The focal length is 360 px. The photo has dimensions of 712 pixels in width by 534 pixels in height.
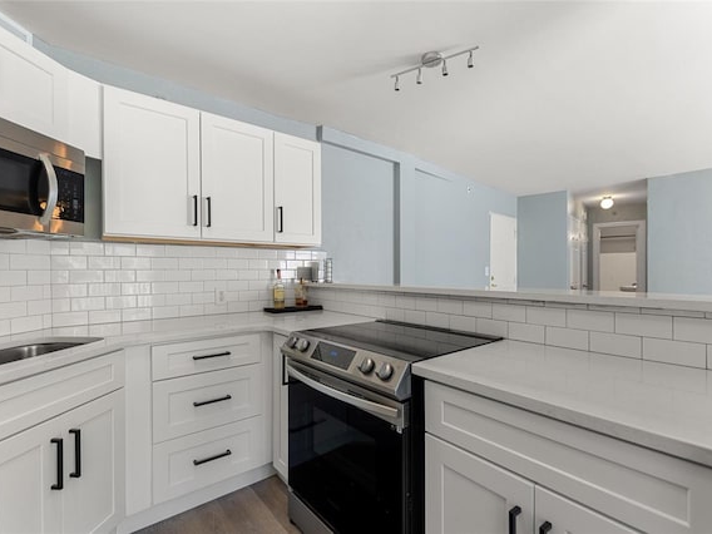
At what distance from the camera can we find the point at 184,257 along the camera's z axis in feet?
7.76

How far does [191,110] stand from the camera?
6.86 feet

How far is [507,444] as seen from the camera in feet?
3.17

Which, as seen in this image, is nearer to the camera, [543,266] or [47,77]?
[47,77]

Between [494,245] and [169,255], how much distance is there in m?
4.74

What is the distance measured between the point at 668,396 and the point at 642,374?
0.21 metres

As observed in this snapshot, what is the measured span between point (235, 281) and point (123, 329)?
81cm

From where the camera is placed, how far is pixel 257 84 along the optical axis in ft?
7.91

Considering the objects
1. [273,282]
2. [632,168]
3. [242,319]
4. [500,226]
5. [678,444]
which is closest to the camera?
[678,444]

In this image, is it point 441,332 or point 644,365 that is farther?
point 441,332

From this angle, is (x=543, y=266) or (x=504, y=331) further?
(x=543, y=266)

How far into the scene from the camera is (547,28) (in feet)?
6.14

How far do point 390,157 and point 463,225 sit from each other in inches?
68.9

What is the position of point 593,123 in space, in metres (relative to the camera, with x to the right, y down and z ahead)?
(2.01, -1.22, 3.06)

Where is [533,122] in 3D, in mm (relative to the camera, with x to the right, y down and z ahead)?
(1504, -1230, 3068)

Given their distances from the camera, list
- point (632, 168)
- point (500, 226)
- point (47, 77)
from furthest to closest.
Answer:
point (500, 226) > point (632, 168) > point (47, 77)

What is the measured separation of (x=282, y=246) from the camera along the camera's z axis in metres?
2.70

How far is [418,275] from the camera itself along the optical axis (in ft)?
13.4

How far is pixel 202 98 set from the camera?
2.51 m

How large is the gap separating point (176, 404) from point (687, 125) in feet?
14.4

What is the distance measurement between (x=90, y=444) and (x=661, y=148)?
202 inches

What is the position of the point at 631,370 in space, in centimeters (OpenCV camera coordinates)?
(86, 32, 114)

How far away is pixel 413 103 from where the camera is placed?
2.72 metres
